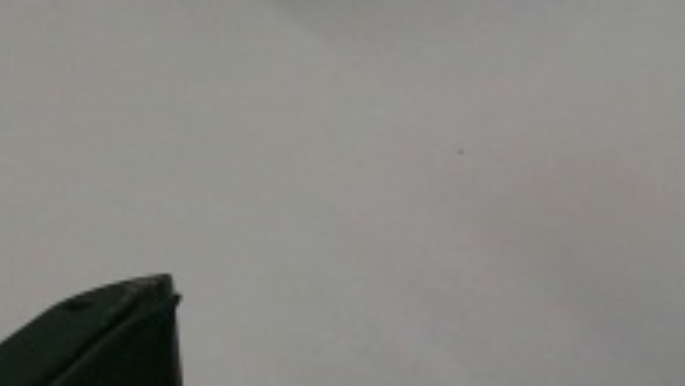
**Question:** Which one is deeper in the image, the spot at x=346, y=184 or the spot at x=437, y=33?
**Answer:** Between the spot at x=346, y=184 and the spot at x=437, y=33, the one that lies farther from the camera is the spot at x=437, y=33.

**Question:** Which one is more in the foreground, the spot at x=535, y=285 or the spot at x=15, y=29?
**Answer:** Of the spot at x=535, y=285 and the spot at x=15, y=29, nearest the camera position is the spot at x=535, y=285.

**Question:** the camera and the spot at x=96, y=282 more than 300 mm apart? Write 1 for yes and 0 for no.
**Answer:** 0

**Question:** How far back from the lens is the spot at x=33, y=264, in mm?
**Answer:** In camera coordinates, the spot at x=33, y=264 has a depth of 224 mm.

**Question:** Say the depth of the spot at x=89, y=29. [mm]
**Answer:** From the lens, the spot at x=89, y=29 is about 298 mm away.

